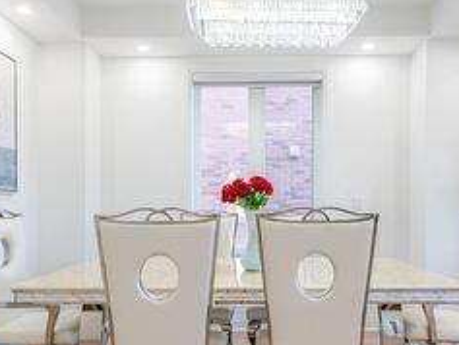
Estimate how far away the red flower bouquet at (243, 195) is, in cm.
263.1
